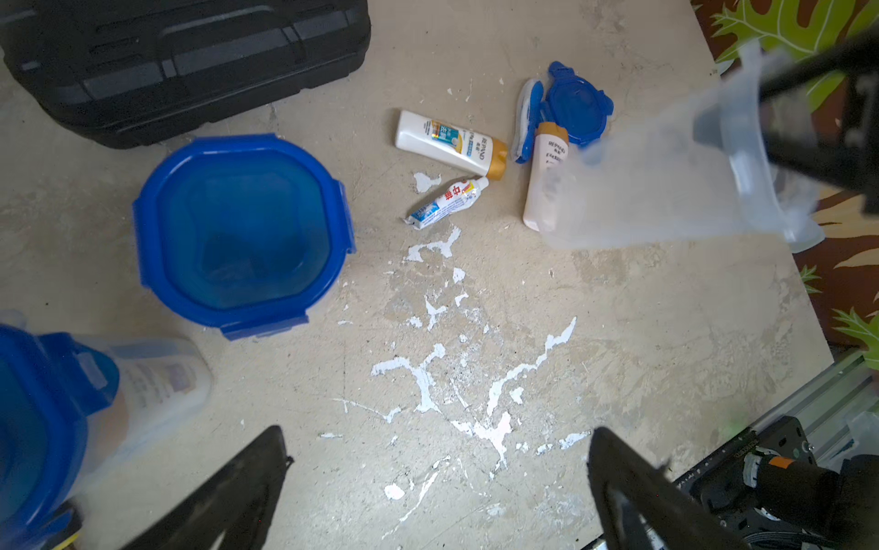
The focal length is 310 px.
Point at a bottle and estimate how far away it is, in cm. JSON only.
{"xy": [468, 150], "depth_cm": 31.7}
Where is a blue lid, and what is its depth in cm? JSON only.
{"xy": [581, 107], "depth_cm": 39.3}
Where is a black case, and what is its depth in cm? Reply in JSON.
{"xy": [132, 69], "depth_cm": 20.5}
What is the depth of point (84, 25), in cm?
20.1
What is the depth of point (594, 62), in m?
0.424
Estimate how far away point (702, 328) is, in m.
0.397
